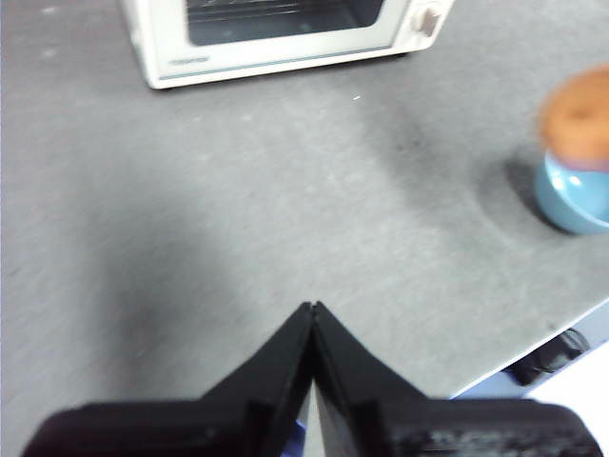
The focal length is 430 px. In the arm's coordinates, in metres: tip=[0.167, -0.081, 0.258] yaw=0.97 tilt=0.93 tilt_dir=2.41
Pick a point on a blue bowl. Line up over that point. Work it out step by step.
Blue bowl: pixel (572, 205)
Spot straight below the gripper: (259, 439)
Gap right in the image ≈ 0.308 m
Gap up in the image ≈ 0.219 m
Image right, in the arm's axes = (cos(yaw), sin(yaw)) = (cos(0.97), sin(0.97)) = (0.565, 0.825)
Image up, in the arm's axes = (-sin(yaw), cos(yaw)) = (-0.825, 0.565)
Move = gap right · image right + gap up · image up = 0.308 · (0.565, 0.825) + 0.219 · (-0.825, 0.565) = (-0.007, 0.378) m
Goal = tip + move = (0.167, -0.081) + (-0.007, 0.378) = (0.160, 0.297) m
Distance to move = √((-0.007)² + 0.378²) = 0.378 m
Already lined up (within 0.02 m)? 0.378 ≥ 0.02, so no
